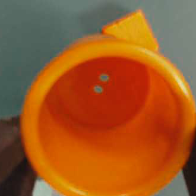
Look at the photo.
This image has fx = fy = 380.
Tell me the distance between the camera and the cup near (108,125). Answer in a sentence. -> The camera sees the cup near (108,125) at a depth of 169 mm.
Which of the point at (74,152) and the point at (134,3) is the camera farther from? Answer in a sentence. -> Checking the point at (74,152) against the point at (134,3), the farther from the camera turns out to be the point at (134,3).
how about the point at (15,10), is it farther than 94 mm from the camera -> yes
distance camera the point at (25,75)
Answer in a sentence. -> The point at (25,75) has a depth from the camera of 232 mm.
